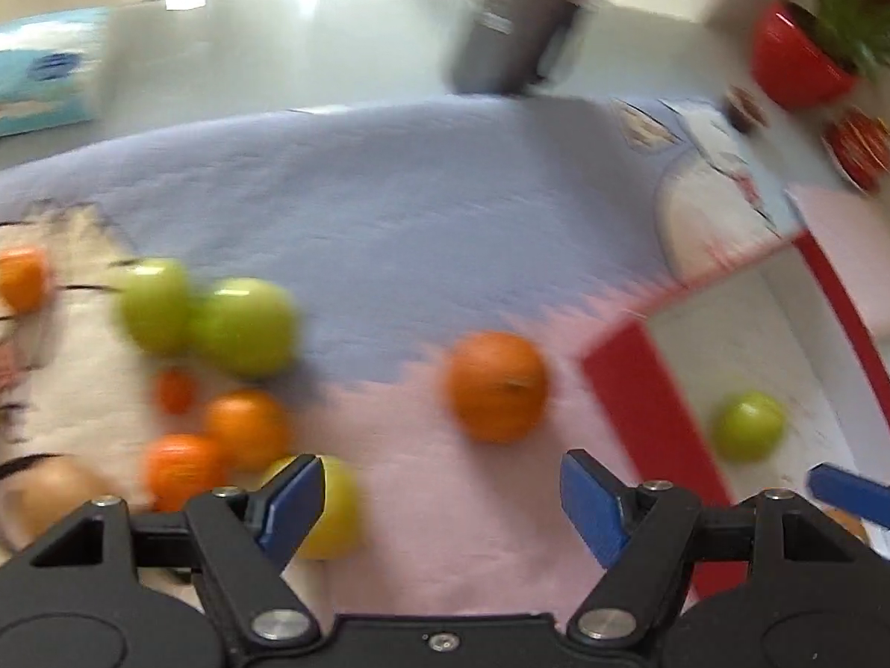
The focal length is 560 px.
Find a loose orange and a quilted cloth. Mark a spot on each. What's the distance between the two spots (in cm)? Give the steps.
Loose orange: pixel (499, 387), depth ≈ 26.4 cm
Quilted cloth: pixel (366, 195), depth ≈ 33.4 cm
Difference in the image plane ≈ 13.2 cm
Depth difference = 33.4 - 26.4 = 7.0 cm
Total distance = sqrt(difference in the image plane^2 + depth difference^2) = sqrt(13.2^2 + 7.0^2) = 14.9 cm
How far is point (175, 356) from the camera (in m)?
0.266
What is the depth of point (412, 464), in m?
0.281
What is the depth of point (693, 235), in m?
0.406
